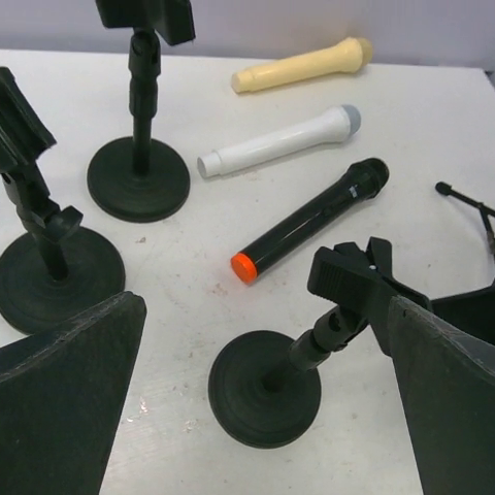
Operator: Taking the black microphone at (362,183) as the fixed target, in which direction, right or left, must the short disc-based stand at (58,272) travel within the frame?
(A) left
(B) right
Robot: B
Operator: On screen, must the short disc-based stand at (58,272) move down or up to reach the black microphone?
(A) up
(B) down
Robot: A
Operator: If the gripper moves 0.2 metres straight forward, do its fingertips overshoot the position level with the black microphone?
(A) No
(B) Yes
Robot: A
